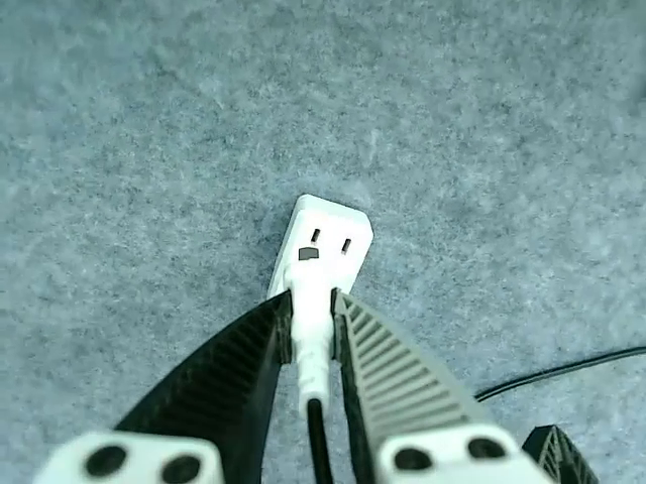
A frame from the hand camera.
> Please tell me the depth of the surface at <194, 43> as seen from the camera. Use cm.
approx. 16.0 cm
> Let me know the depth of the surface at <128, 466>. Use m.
approx. 0.070 m
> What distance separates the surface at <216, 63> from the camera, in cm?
approx. 16.3 cm
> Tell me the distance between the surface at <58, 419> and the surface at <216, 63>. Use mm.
approx. 173 mm
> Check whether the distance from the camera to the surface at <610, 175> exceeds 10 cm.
yes
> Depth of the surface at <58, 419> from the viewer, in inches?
approx. 8.2 in
